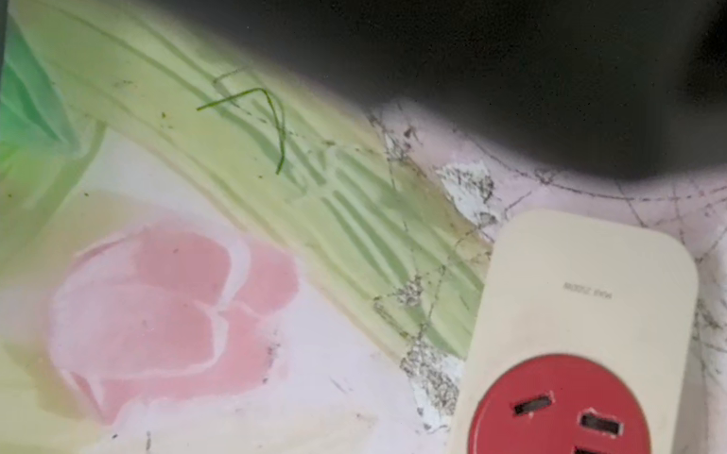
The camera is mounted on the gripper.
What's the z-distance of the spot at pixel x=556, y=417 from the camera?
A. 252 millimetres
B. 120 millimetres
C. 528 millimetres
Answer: B
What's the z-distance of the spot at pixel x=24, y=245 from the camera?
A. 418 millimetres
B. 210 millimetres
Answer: B
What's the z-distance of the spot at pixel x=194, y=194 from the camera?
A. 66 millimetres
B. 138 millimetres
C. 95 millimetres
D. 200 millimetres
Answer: D
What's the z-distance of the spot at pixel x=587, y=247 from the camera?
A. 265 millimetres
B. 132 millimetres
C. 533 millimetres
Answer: B
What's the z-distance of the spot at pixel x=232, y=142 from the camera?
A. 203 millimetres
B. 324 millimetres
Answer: A
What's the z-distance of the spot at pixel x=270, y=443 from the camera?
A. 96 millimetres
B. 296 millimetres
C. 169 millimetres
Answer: C
